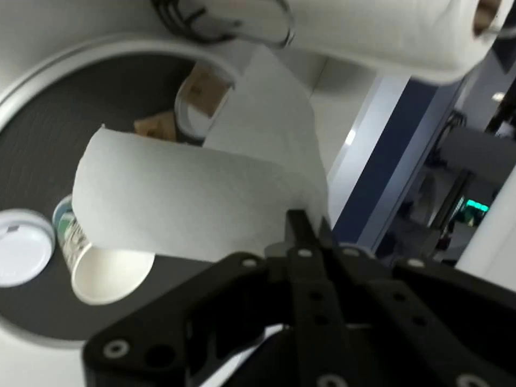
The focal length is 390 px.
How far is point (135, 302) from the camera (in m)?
0.614
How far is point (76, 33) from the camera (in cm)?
41.6
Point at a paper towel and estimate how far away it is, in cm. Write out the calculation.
Pixel: (175, 199)
Edge pixels: (89, 238), (313, 125)
Apparent size = √((313 − 89)² + (238 − 125)²) = 251 px
Actual size ≈ 11.6 cm
Distance = focal length × actual size / apparent size = 390 × 11.6 / 251 = 18.0 cm
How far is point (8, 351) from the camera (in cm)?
53.7
